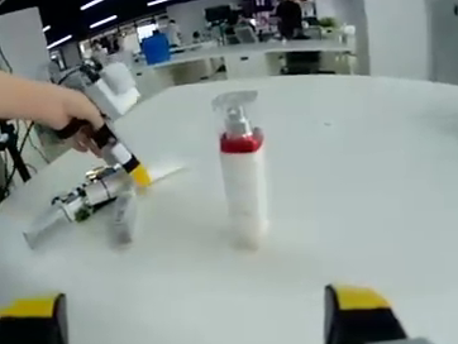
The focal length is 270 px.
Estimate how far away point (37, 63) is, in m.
3.801
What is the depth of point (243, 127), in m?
0.230
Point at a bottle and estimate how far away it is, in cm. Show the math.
Pixel: (241, 138)
Opposite edges: (221, 173), (263, 167)
Span in the image = sqrt((263 - 221)^2 + (173 - 167)^2) = 42 px
True span: about 4.0 cm
Distance = focal length * true span / span in the image = 270 * 4.0 / 42 = 25.7 cm
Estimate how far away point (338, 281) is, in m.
0.218
